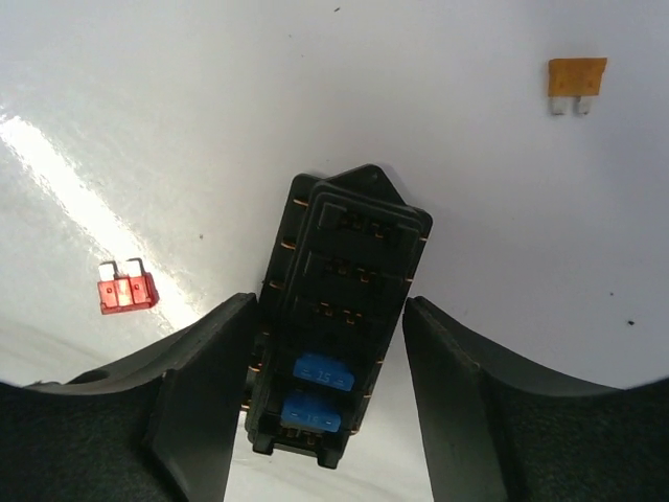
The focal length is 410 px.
What's the z-distance of the red fuse located at x=125, y=291 from the camera?
15.1 cm
Can you estimate how far the point at x=282, y=269 is from the red fuse located at x=125, y=291?
6.1 cm
So how far away from us is the point at x=620, y=224 in this picture?
15.9 cm
Checking: how far is the fuse box located at x=337, y=324 from my camera right now?
13.7 cm
If I drew a straight line from the orange fuse located at x=577, y=78 to the fuse box located at x=337, y=324, how long would it be?
12.0 cm
The point at x=476, y=24 is how far from the point at x=620, y=224?
9.4 cm
